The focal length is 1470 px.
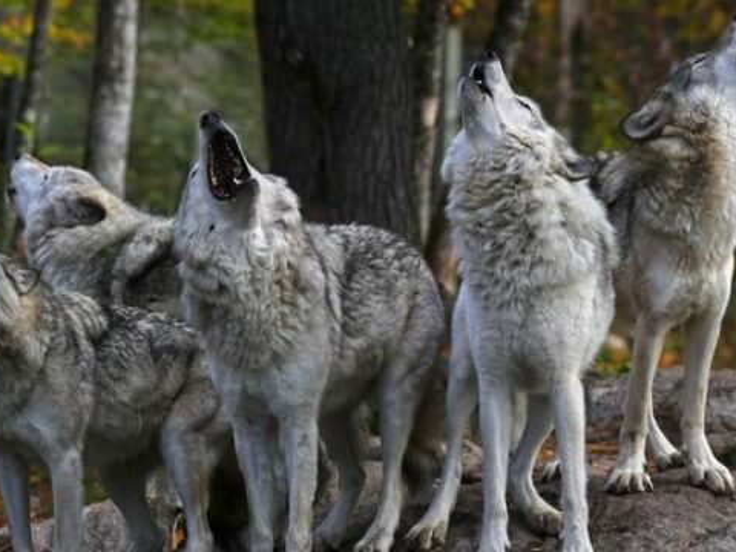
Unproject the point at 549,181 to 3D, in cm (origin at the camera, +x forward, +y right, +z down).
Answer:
(628, 78, -40)

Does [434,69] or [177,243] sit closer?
[177,243]

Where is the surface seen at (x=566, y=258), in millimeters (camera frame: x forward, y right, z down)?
(6185, 836, -74)

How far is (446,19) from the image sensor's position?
11.6m

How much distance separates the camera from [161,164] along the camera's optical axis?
61.0 ft

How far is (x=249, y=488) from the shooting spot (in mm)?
6594

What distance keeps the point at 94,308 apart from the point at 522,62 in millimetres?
14727

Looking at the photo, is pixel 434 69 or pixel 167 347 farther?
pixel 434 69

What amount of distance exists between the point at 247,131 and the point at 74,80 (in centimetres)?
249

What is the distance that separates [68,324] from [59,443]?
628 mm

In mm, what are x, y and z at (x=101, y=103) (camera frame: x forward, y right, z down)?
(10964, -1996, -1294)

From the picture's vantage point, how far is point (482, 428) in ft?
20.7

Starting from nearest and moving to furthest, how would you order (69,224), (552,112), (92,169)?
(69,224)
(92,169)
(552,112)

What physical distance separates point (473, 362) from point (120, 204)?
2.85 m

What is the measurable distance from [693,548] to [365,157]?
4254 millimetres

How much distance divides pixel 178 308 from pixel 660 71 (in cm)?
1333

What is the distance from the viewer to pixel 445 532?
6686 millimetres

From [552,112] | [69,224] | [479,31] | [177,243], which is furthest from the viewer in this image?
[479,31]

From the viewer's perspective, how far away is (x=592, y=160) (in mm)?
6664

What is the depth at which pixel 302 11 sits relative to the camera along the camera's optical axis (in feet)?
31.7

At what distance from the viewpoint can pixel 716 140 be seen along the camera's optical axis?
6.83 metres

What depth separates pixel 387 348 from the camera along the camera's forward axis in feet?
23.0

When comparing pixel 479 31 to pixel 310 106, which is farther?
pixel 479 31
